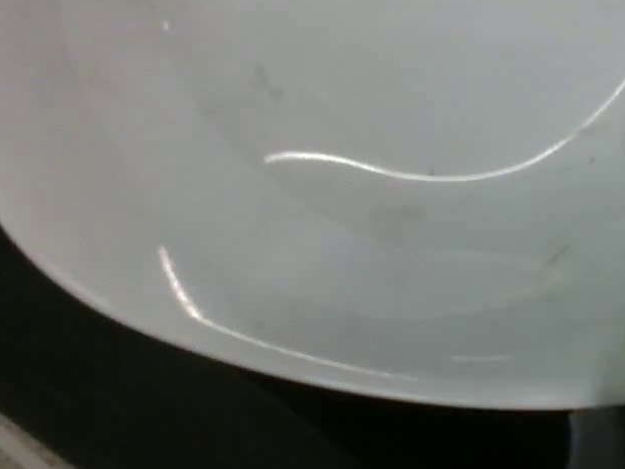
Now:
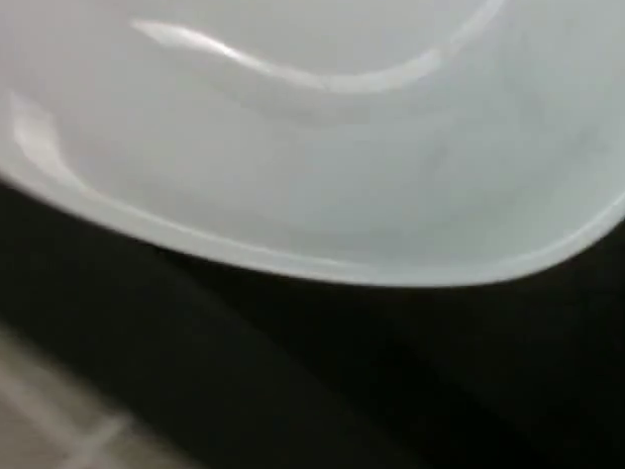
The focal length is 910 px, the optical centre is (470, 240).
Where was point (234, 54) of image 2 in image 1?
[342, 153]
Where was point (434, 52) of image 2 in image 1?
[556, 141]
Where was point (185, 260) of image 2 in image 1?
[294, 382]
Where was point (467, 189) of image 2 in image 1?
[598, 295]
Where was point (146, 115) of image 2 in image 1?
[253, 229]
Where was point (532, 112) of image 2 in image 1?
out of view
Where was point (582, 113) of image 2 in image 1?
out of view
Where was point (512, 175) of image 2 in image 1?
out of view
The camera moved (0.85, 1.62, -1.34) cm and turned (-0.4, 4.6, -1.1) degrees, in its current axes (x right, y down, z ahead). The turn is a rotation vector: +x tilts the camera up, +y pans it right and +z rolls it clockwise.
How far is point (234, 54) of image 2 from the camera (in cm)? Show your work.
Same point in image 1: (342, 153)
Lens distortion: small
With the camera's turn undone = (342, 153) rotated by (0.4, -4.6, 1.1) degrees = (268, 142)
Parallax in y = 142 - 54 = 88 px
Pixels from centre = 142 - 240 = -98 px
Depth = (focal length * move down - pixels from centre * move ahead) / parallax = (910 * 1.62 - (-98) * (-1.34)) / 88 = (1474.2 - 131.32) / 88 = 1342.88 / 88 = 15.3 cm
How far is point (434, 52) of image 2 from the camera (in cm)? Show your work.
Same point in image 1: (556, 141)
Lens distortion: small
With the camera's turn undone = (556, 141) rotated by (0.4, -4.6, 1.1) degrees = (485, 136)
Parallax in y = 136 - 52 = 84 px
Pixels from centre = 136 - 240 = -104 px
Depth = (focal length * move down - pixels from centre * move ahead) / parallax = (910 * 1.62 - (-104) * (-1.34)) / 84 = (1474.2 - 139.36) / 84 = 1334.84 / 84 = 15.9 cm
